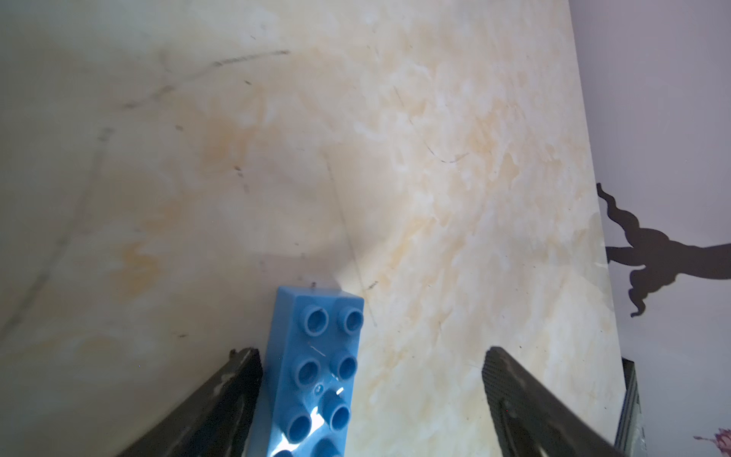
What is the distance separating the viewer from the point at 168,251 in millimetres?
82

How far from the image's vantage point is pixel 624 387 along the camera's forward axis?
494 mm

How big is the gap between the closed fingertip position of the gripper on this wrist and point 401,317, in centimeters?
5.2

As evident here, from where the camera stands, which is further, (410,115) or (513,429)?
(410,115)

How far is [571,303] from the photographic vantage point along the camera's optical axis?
0.32 m

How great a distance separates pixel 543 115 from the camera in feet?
0.96

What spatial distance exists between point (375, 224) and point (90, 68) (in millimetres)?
113

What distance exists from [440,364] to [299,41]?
18.4cm

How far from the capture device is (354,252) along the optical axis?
0.414ft

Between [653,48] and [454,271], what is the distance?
0.48 metres

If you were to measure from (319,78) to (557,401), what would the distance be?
0.14 metres

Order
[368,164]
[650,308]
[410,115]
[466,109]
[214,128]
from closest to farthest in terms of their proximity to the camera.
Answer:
[214,128] → [368,164] → [410,115] → [466,109] → [650,308]

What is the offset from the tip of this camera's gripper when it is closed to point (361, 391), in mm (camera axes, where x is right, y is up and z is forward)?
(-4, -28, 30)

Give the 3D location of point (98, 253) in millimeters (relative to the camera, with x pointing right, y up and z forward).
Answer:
(-77, -9, 73)

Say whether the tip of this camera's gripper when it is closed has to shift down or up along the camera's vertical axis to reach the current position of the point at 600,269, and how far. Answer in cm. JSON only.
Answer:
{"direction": "down", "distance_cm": 2.7}

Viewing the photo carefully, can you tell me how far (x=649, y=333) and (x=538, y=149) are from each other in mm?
508

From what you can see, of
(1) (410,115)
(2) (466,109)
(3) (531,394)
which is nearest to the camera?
(3) (531,394)

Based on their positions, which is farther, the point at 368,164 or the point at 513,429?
the point at 368,164

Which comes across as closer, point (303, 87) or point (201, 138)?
point (201, 138)

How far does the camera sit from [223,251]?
9.2 centimetres

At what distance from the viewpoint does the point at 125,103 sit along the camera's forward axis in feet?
0.25

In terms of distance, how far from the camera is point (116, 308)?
0.245ft

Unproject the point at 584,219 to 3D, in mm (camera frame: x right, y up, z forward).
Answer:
(319, 0, 375)

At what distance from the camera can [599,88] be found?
42.0 centimetres

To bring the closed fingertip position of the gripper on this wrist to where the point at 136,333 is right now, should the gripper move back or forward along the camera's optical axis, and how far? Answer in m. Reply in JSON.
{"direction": "back", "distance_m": 0.018}

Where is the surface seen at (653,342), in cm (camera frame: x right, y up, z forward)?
(55.5, -22.5, 49.6)

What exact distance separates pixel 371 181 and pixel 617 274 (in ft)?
2.04
